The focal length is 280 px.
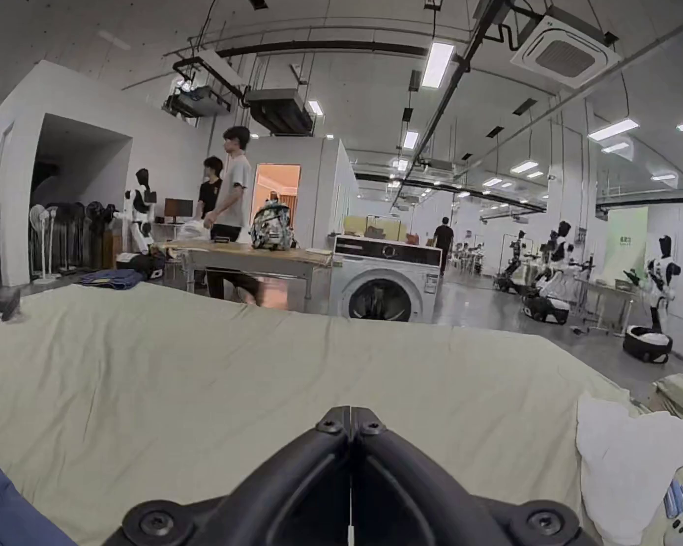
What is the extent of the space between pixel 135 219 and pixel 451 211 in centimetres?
735.0

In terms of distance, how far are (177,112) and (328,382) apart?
6929 mm

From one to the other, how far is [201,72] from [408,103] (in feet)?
18.897

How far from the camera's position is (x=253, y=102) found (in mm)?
4770

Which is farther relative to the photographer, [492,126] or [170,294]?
[492,126]

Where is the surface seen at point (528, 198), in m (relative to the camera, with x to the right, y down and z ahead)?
(5.654, -2.349, 7.106)

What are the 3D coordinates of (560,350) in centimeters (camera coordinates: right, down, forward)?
(78.7, 27.0, 77.4)

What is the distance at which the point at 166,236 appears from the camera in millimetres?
5075

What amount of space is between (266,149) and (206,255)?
589.9 centimetres

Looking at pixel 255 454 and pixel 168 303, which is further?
pixel 168 303

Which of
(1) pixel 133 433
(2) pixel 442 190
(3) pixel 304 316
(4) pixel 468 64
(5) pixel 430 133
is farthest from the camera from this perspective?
(2) pixel 442 190

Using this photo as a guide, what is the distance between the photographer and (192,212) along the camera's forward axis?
5.410 m

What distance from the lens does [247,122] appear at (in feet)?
19.947

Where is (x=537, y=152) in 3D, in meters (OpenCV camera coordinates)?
(5.501, -3.505, 6.209)

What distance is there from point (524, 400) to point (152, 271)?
4130 millimetres

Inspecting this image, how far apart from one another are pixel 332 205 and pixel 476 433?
6592 mm

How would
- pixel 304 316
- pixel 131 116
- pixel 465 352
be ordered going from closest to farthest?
pixel 465 352 → pixel 304 316 → pixel 131 116

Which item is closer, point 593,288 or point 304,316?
point 304,316

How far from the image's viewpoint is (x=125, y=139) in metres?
3.761

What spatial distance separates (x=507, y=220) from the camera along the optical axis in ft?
22.523

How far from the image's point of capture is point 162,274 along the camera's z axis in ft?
11.498

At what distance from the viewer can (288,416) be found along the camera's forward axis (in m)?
0.413

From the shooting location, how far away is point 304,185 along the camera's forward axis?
6.397 m
